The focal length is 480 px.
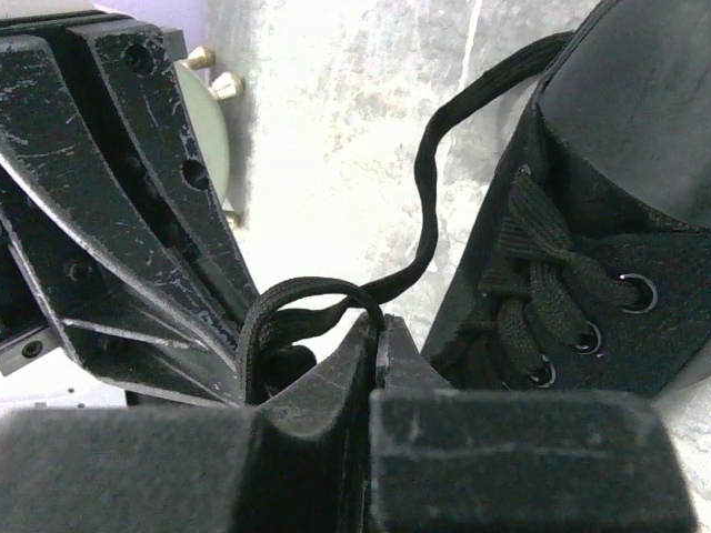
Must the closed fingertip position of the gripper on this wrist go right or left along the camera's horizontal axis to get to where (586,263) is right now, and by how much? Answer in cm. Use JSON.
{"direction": "right", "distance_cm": 4.2}

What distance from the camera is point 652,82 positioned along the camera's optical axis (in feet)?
0.309

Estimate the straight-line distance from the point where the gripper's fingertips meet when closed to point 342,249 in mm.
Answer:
187

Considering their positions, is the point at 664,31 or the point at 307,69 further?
the point at 307,69

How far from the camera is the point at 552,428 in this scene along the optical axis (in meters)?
0.032

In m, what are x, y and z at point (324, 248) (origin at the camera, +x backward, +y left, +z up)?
(-0.361, 0.022, 0.014)

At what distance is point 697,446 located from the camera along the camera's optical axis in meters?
0.133

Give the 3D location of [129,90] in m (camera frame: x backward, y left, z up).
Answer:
(-0.133, 0.059, 0.047)

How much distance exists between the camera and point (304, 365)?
0.454 feet

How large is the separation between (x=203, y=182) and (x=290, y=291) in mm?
43

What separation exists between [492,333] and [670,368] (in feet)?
0.148

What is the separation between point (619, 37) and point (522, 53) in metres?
0.071

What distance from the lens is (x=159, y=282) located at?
13.0cm

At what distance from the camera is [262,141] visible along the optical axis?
45.9 cm

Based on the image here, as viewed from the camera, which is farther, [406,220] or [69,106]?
[406,220]

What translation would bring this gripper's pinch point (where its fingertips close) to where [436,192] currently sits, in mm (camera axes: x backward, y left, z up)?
(-80, -30, 53)

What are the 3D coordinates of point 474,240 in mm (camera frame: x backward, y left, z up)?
(-149, -38, 8)

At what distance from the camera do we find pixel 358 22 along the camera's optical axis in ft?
0.913

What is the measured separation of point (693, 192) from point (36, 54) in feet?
0.482

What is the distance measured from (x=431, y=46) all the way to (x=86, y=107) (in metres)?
0.151

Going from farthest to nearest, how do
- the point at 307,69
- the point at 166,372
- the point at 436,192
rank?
the point at 307,69
the point at 436,192
the point at 166,372

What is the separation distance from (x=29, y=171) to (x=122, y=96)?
0.030m

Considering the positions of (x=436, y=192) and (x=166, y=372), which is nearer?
(x=166, y=372)

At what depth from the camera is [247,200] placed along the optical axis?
532 mm

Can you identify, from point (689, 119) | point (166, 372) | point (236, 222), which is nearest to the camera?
point (689, 119)

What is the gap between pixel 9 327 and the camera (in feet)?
0.517

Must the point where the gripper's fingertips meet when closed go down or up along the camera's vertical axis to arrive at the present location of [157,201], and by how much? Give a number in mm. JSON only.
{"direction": "up", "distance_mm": 36}
